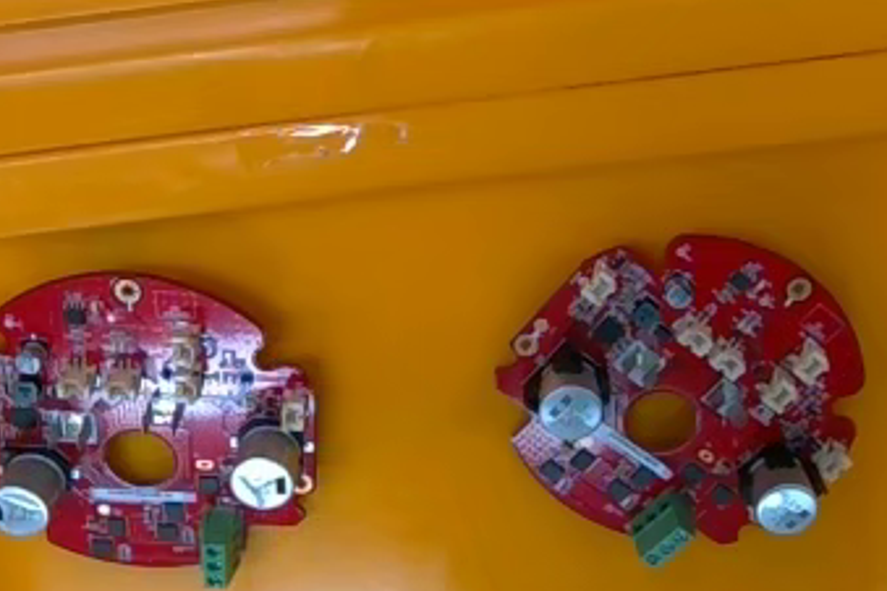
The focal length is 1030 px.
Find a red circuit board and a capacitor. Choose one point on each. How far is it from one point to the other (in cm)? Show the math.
Red circuit board: at (754, 349), depth ≈ 26.1 cm
Capacitor: at (27, 495), depth ≈ 25.3 cm
Offset across the image ≈ 18.5 cm
Depth offset = 26.1 - 25.3 = 0.8 cm
Distance = √(offset across the image² + depth offset²) = √(18.5² + 0.8²) = 18.5 cm
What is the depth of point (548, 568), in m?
0.293
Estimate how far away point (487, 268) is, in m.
0.263
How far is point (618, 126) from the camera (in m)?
0.189
